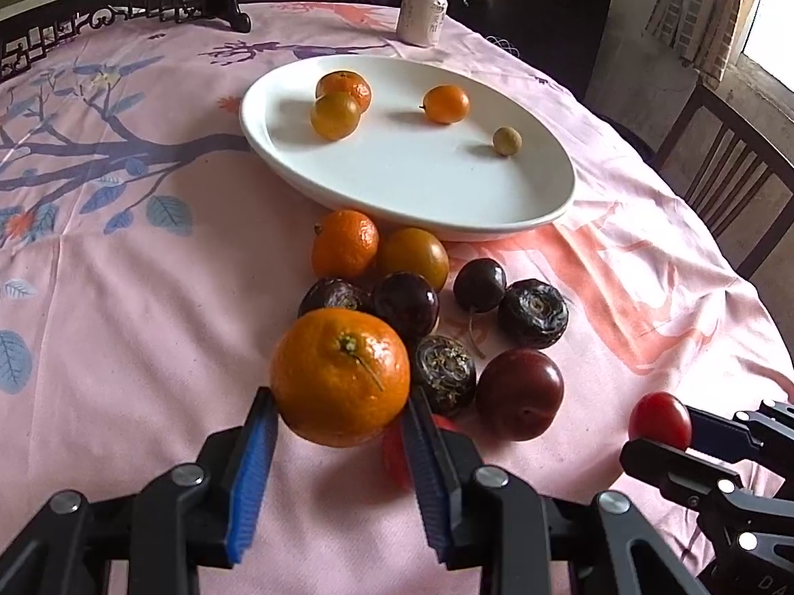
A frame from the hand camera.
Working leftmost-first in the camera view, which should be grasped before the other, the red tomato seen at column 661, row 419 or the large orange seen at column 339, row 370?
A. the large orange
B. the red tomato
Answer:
A
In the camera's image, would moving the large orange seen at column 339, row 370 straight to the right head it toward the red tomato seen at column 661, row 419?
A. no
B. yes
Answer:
B
